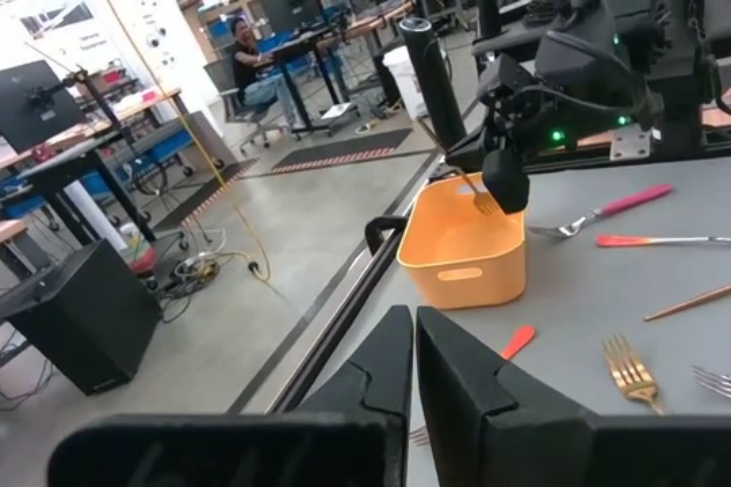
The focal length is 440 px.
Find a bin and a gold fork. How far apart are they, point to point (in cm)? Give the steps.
Bin: at (473, 264), depth ≈ 44.7 cm
Gold fork: at (638, 387), depth ≈ 35.6 cm
Gap in the image plane ≈ 15.1 cm
Depth gap = 44.7 - 35.6 = 9.1 cm
Distance = √(gap in the image plane² + depth gap²) = √(15.1² + 9.1²) = 17.6 cm
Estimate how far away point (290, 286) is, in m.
2.435
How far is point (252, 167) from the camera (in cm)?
473.6
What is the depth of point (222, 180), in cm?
464.1
